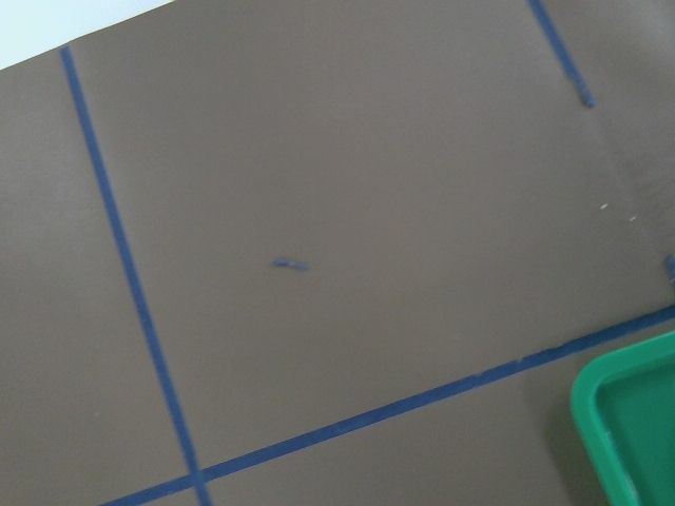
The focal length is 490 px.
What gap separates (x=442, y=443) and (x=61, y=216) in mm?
371

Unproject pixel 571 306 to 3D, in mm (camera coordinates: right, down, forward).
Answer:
(180, 39, 376)

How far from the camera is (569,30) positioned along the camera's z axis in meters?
0.405

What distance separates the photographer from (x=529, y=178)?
1.287ft

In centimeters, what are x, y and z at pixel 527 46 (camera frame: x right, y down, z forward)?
(15.8, -17.3, 40.7)

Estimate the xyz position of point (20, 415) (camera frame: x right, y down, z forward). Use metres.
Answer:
(-0.265, 0.135, 0.407)

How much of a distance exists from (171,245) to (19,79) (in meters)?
0.221

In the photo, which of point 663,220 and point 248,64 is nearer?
point 663,220

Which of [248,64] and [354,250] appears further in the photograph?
[248,64]

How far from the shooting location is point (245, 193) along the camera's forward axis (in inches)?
16.30

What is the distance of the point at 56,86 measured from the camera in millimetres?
446

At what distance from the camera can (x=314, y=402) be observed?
386 mm

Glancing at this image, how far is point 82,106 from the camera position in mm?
440

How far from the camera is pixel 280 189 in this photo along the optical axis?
411 millimetres

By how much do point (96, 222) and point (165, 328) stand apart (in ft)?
0.367

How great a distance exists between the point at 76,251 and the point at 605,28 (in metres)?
0.483

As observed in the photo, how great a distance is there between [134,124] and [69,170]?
0.071 metres

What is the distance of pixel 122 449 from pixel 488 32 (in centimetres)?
45.9

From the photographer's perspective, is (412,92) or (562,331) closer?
(562,331)

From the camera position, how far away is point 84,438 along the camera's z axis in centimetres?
40.0

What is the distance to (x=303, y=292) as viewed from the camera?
0.398m
